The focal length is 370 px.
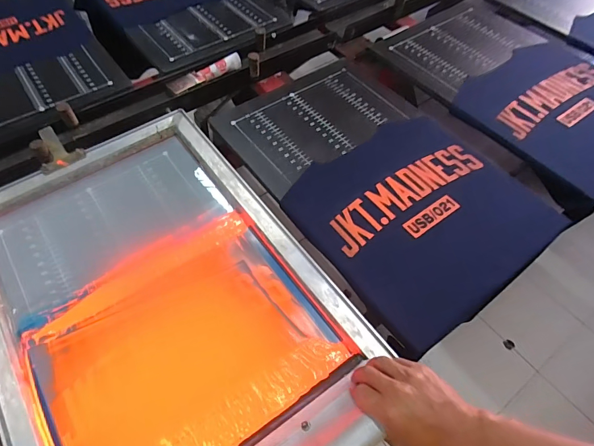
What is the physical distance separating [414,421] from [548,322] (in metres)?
1.290

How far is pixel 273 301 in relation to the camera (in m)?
0.568

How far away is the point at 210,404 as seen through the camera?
1.582 feet

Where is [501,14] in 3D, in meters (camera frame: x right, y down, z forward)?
(0.548, -0.566, 1.060)

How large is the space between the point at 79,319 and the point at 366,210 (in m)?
0.503

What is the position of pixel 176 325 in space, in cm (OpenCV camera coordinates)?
(-18.1, 15.4, 53.3)

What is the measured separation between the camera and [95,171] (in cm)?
65.6

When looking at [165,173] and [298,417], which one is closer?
[298,417]

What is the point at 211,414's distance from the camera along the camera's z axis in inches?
18.71

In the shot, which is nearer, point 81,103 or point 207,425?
point 207,425

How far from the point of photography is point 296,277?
57.8cm

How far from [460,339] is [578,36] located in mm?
1000

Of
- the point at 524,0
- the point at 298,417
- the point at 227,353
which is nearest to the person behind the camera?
the point at 298,417

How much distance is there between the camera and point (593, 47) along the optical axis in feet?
3.272

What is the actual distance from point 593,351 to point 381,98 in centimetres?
124.1

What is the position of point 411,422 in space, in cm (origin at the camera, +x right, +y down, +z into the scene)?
(11.3, 20.1, 38.4)

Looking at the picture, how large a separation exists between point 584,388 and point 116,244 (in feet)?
4.942

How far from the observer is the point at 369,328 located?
532 millimetres

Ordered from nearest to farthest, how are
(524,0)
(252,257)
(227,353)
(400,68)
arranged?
(227,353) → (252,257) → (400,68) → (524,0)

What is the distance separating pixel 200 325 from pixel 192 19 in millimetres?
819

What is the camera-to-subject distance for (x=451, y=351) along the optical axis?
1.445 meters

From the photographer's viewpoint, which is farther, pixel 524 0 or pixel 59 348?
pixel 524 0

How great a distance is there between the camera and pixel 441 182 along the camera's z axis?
2.365 ft
